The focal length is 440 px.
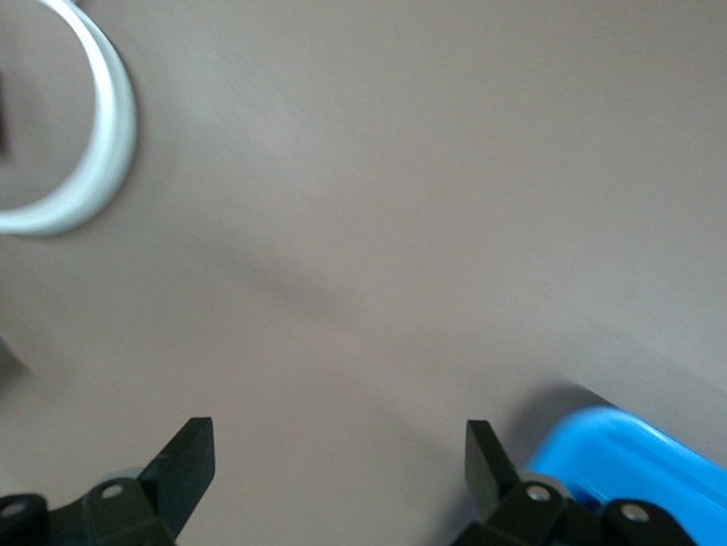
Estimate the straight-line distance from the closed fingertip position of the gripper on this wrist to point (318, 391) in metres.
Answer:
0.149

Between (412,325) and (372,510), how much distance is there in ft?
0.452

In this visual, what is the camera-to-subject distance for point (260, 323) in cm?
30.9

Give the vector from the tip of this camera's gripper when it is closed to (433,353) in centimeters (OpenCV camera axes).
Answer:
(5.6, -1.1, 13.8)

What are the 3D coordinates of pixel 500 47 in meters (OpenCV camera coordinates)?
(0.086, -0.149, 0.283)

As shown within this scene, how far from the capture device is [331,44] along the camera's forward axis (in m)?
0.290

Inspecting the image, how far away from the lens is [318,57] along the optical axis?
291mm

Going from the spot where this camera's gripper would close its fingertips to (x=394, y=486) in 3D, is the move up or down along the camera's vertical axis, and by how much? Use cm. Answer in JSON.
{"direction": "down", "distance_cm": 8.6}

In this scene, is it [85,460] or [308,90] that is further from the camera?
[85,460]

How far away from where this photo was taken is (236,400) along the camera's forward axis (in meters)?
0.315

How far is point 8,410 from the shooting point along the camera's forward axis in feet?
1.079

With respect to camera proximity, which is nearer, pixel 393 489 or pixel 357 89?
pixel 357 89

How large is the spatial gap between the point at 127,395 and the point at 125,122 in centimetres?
19.3

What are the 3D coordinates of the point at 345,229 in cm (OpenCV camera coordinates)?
(-1.4, -3.3, 30.0)

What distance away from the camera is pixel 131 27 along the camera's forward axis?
29.9 centimetres

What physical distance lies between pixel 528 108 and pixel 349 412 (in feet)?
0.779

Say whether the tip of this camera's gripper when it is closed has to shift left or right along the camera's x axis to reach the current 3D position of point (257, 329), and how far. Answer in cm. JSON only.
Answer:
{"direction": "left", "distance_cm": 6.7}

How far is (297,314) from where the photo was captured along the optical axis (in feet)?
1.007

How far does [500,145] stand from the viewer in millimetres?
288

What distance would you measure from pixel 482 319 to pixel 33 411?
337mm

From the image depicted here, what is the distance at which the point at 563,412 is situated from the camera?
0.300 meters

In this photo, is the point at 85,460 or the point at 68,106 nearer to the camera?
the point at 68,106

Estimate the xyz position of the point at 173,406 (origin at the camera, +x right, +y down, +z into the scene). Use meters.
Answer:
(-0.141, 0.094, 0.319)

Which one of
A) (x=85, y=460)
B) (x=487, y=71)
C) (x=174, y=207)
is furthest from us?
(x=85, y=460)

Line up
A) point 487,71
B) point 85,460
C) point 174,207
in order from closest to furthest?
point 487,71 < point 174,207 < point 85,460

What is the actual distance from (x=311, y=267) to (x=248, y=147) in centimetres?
9.3
